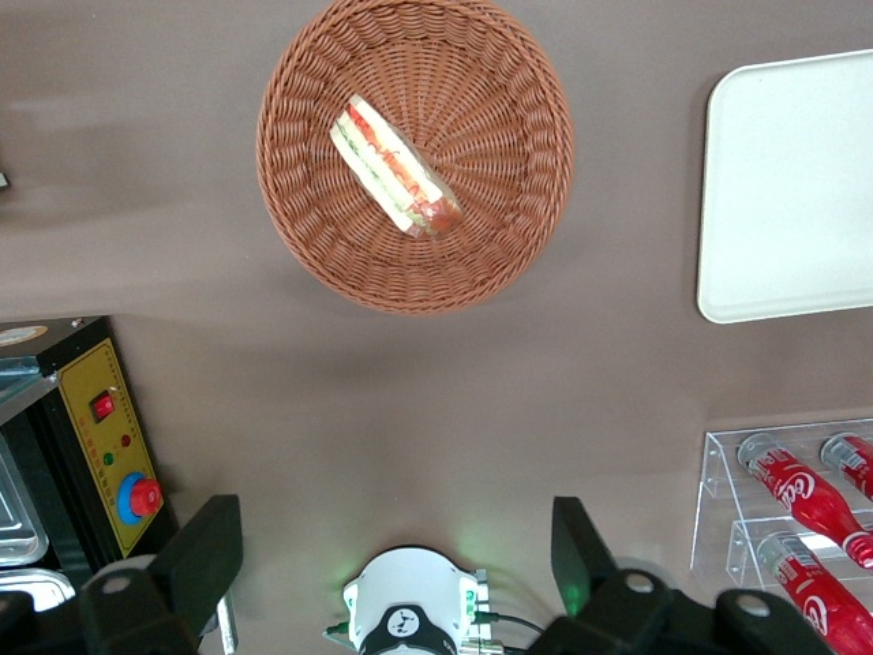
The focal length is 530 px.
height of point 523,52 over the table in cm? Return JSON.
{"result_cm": 6.1}
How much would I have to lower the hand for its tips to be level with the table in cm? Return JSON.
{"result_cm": 43.5}
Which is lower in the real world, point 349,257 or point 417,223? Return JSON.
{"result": "point 349,257"}
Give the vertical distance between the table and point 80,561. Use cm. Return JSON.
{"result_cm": 14.5}
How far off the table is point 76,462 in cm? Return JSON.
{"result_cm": 11.8}
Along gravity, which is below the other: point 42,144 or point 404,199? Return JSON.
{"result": "point 42,144"}
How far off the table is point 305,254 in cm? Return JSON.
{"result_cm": 5.5}
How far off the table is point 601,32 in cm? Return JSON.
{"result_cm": 0.0}
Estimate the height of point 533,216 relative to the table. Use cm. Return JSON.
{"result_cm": 4.2}
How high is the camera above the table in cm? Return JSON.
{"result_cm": 56.8}
